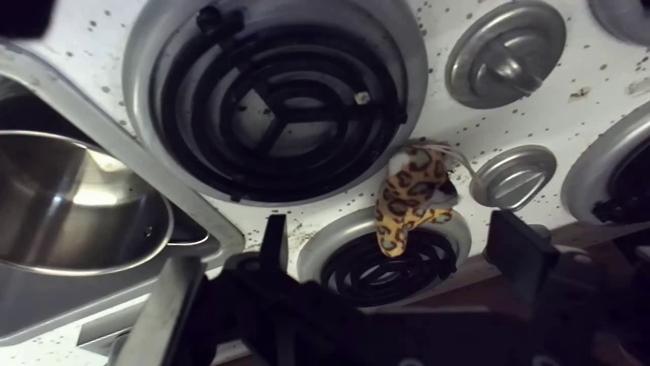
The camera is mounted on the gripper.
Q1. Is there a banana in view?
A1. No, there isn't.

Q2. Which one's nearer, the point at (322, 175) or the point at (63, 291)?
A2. That's the point at (322, 175).

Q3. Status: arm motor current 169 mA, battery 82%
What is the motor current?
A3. The arm motor current is 169 mA.

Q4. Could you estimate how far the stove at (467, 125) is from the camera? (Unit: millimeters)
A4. Approximately 196 millimeters.

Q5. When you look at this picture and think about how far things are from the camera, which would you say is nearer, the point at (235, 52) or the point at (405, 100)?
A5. The point at (235, 52) is nearer the lens.

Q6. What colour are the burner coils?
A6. The burner coils are black.

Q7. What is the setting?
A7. It's a toy-like kitchen scene with a white speckled stovetop and black coil burners.

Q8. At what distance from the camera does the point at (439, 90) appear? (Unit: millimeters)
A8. Estimated at 177 millimeters.

